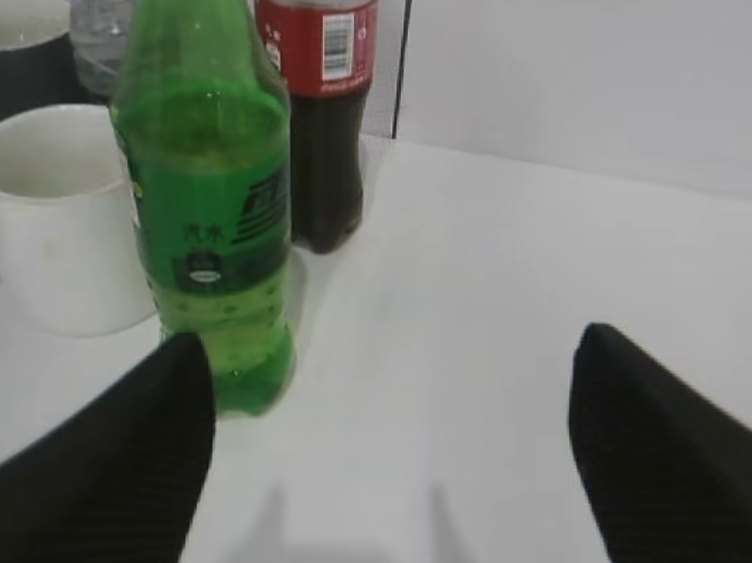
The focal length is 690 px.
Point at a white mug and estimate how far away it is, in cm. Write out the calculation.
Position in the image: (47, 180)
Edges: (14, 116), (60, 334)
Span in pixels = sqrt((60 - 14)**2 + (334 - 116)**2) = 223 px
True span ~ 10.1 cm
Depth = focal length * true span / span in pixels = 690 * 10.1 / 223 = 31.3 cm
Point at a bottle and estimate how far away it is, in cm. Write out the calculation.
Position in the image: (200, 108)
Edges: (128, 170), (287, 168)
Span in pixels = sqrt((287 - 128)**2 + (170 - 168)**2) = 159 px
True span ~ 4.7 cm
Depth = focal length * true span / span in pixels = 690 * 4.7 / 159 = 20.4 cm
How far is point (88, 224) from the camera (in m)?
0.287
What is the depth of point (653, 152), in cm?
44.2
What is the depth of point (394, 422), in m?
0.301
